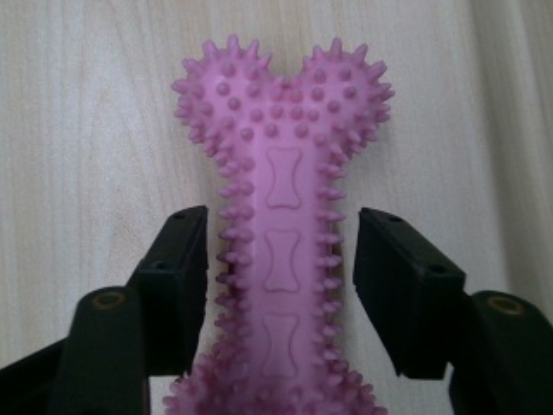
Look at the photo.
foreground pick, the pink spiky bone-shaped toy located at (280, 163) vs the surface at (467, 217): The pink spiky bone-shaped toy located at (280, 163)
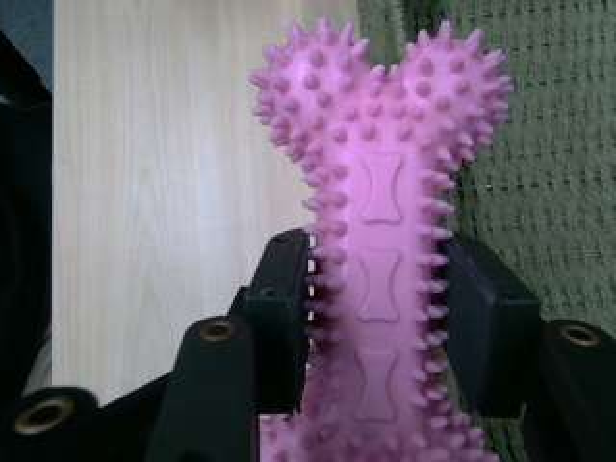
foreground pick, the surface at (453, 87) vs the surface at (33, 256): The surface at (453, 87)
